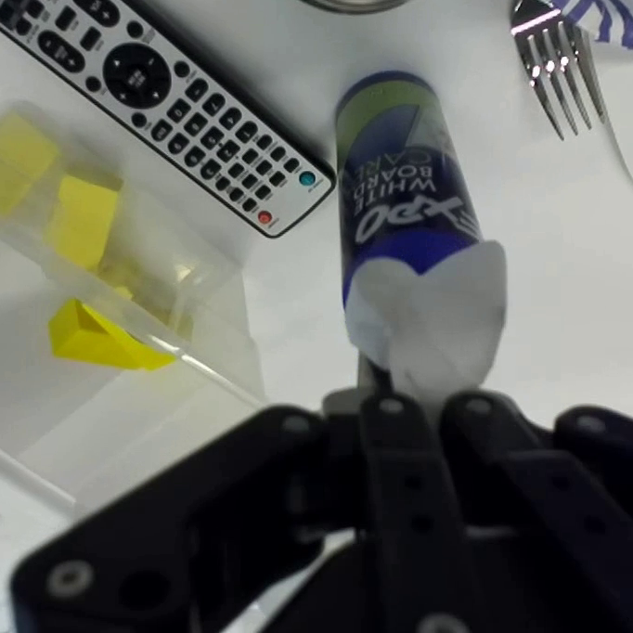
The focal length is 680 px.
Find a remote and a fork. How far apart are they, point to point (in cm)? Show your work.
Remote: pixel (63, 9), depth ≈ 28.2 cm
Fork: pixel (549, 40), depth ≈ 29.2 cm
Offset in the image plane ≈ 20.6 cm
Depth offset = 29.2 - 28.2 = 1.0 cm
Distance = sqrt(offset in the image plane^2 + depth offset^2) = sqrt(20.6^2 + 1.0^2) = 20.6 cm
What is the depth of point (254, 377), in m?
0.318
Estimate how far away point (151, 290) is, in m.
0.373
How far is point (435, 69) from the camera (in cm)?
31.0
